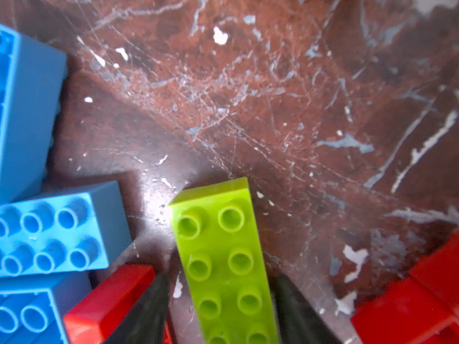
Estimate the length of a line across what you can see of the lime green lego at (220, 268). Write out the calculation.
Real span ≈ 3.0 cm
Edges: (186, 275), (263, 260)
Span in the image = sqrt((263 - 186)^2 + (275 - 260)^2) = 78 px
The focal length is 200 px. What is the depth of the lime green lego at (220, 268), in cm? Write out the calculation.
Depth = focal length * real span / span in the image = 200 * 3.0 / 78 = 7.7 cm
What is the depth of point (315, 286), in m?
0.095
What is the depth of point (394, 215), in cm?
8.5
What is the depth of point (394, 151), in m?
0.080
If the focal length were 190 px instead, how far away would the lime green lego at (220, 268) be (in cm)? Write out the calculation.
Depth = focal length * real span / span in the image = 190 * 3.0 / 78 = 7.3 cm
